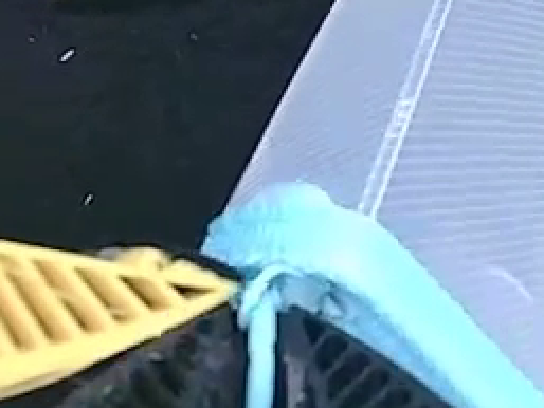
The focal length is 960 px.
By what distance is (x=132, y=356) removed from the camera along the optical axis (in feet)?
0.379

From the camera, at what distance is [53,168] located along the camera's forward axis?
0.271 metres

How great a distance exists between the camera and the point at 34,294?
0.104m

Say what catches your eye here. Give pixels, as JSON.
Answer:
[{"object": "pouch", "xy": [540, 132]}]

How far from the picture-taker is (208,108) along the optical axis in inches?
10.95

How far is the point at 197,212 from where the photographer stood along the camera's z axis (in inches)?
10.98

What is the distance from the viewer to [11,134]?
269mm

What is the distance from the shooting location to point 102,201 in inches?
10.79
